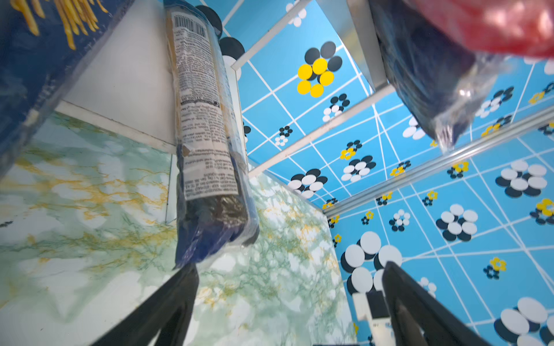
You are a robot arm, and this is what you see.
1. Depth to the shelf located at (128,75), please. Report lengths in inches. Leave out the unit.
6.3
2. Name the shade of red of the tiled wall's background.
The tiled wall's background is not red; it is blue.
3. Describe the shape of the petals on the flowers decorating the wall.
The petals are round, like simple circles or ovals.
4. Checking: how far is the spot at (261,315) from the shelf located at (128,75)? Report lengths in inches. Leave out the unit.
15.6
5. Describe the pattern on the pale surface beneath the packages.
It has a marble-like pattern with greenish and golden-brown veins.
